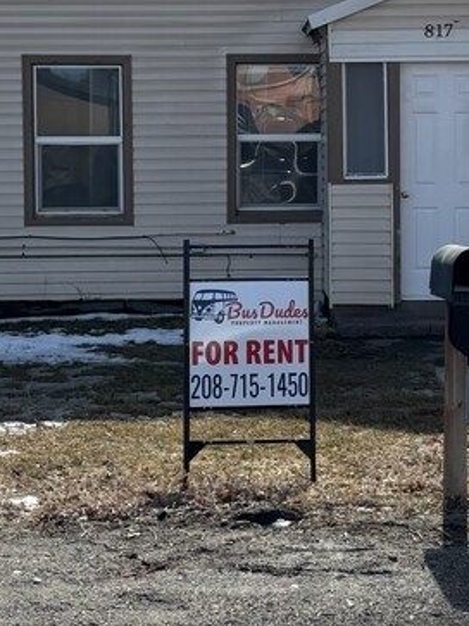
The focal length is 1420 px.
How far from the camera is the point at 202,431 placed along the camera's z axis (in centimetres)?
887

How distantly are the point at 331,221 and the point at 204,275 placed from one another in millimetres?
1933

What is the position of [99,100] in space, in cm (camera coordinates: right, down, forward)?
(-140, -219, 1466)

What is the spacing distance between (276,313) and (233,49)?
7346 millimetres

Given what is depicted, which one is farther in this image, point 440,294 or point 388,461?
point 388,461

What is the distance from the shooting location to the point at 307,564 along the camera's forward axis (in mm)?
5913

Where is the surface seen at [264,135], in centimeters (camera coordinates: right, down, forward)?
(31, -183, 1459)

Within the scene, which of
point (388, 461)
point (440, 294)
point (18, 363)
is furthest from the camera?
point (18, 363)

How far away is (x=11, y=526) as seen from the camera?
6.59 meters

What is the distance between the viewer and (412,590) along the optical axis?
5536 millimetres

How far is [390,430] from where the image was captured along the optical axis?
359 inches

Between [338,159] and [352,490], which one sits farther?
[338,159]

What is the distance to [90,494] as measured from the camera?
712cm

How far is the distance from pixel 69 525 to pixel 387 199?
7.43m

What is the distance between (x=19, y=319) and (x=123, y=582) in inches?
346

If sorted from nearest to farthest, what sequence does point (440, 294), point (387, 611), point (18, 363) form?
1. point (387, 611)
2. point (440, 294)
3. point (18, 363)

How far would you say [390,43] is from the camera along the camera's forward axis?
13.2 metres

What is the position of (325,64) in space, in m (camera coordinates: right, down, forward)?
(0.87, -2.41, 13.63)

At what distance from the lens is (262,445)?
856cm

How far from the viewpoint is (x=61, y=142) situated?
577 inches

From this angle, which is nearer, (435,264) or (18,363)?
(435,264)

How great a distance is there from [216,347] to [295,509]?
3.97 feet

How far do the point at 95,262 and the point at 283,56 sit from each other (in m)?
2.88
